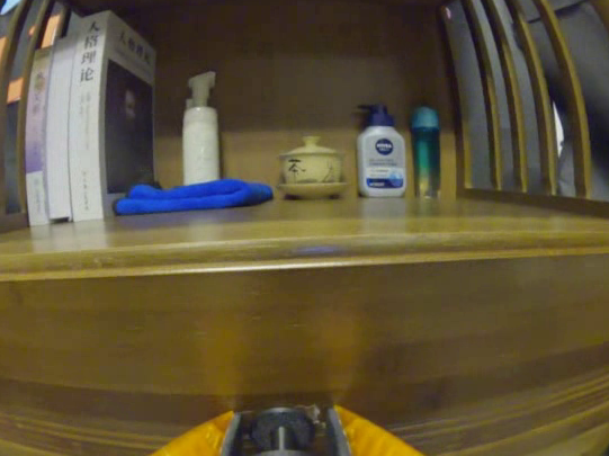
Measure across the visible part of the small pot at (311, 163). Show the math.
Physical size ≈ 6.9 cm
Edge pixels: (280, 160), (341, 158)
Size in pixels = √((341 - 280)² + (160 - 158)²) = 61 px
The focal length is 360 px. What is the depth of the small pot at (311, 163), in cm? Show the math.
Depth = focal length · physical size / size in pixels = 360 · 6.9 / 61 = 40.7 cm
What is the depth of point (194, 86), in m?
0.39
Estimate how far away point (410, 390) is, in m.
0.13
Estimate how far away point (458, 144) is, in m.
0.44
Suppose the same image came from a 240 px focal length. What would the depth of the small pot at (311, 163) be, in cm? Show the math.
Depth = focal length · physical size / size in pixels = 240 · 6.9 / 61 = 27.1 cm
